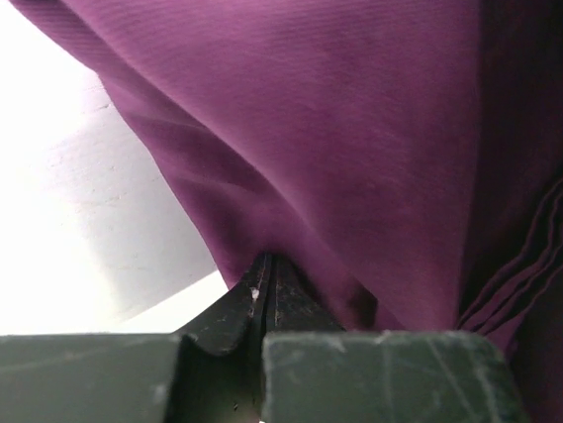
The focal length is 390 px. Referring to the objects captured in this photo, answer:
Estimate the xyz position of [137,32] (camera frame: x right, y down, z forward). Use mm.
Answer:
(-32, -40, 87)

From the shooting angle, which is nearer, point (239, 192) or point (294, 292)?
point (294, 292)

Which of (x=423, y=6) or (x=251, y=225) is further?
(x=251, y=225)

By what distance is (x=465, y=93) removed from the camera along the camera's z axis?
10.1 centimetres

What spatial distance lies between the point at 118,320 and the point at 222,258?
40 mm

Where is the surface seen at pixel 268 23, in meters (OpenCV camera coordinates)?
(-0.003, -0.042, 0.087)

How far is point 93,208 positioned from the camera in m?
0.106

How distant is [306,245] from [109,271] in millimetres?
62

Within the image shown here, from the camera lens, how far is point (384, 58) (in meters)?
0.094

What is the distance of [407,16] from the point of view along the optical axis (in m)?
0.091

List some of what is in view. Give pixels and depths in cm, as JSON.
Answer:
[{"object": "cloth", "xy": [363, 126], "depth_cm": 9.7}]

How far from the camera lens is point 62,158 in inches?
3.76

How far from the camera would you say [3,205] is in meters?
0.092

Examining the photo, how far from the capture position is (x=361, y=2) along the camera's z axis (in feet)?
0.292

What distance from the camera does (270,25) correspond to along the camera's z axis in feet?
0.285

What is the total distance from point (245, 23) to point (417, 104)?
4.6 cm

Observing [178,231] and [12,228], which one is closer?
[12,228]

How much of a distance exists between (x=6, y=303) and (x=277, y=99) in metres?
0.089
